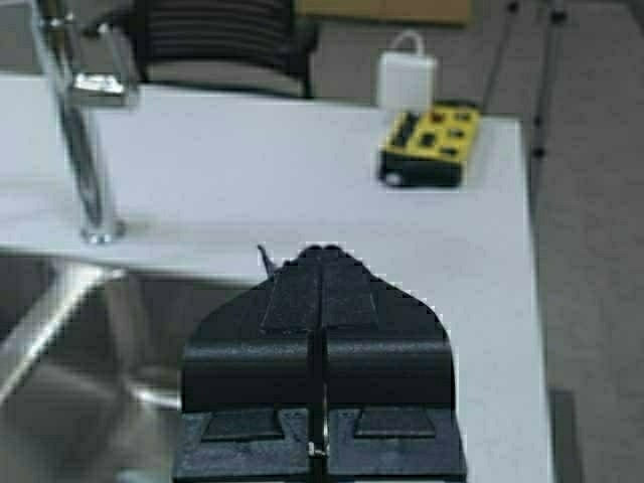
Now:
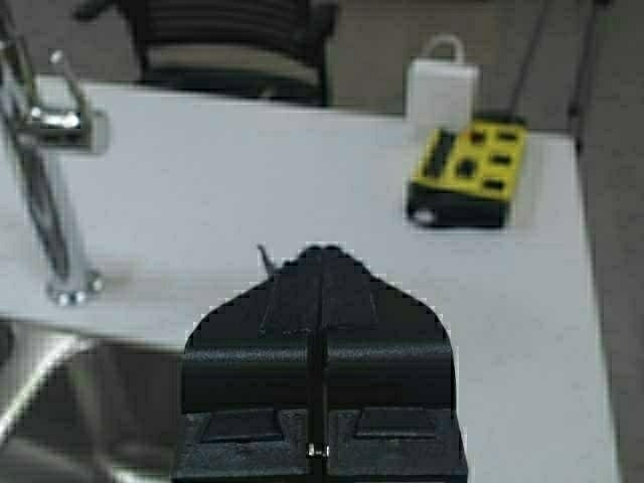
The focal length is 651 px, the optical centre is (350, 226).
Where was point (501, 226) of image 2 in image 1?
[456, 186]
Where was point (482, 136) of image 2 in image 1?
[442, 117]
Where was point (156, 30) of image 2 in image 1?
[154, 48]
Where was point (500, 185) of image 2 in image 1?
[454, 152]
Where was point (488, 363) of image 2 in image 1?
[442, 280]
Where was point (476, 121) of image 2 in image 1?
[436, 105]
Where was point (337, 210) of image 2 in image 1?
[320, 175]
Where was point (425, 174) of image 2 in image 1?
[392, 145]
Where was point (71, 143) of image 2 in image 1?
[110, 102]
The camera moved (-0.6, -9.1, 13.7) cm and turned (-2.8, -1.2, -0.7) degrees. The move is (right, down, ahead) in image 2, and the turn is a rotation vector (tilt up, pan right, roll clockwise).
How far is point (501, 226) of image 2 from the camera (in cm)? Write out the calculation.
In image 1: (456, 186)
Lens distortion: small
Without the rotation = (456, 186) rotated by (2.8, 1.2, 0.7) degrees = (471, 155)
Shift in y = 155 − 226 = -71 px
Pixels from centre = 155 − 226 = -71 px
Depth = (focal length × move down − pixels from centre × move ahead) / shift = (651 × (-9.1) − (-71) × 13.7) / (-71) = (-5924.1 − (-972.7)) / (-71) = -4951.4 / (-71) = 69.7 cm
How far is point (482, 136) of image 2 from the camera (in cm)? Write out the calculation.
In image 1: (442, 117)
Lens distortion: small
Without the rotation = (442, 117) rotated by (2.8, 1.2, 0.7) degrees = (458, 85)
Shift in y = 85 − 136 = -51 px
Pixels from centre = 85 − 226 = -141 px
Depth = (focal length × move down − pixels from centre × move ahead) / shift = (651 × (-9.1) − (-141) × 13.7) / (-51) = (-5924.1 − (-1931.7)) / (-51) = -3992.4 / (-51) = 78.3 cm
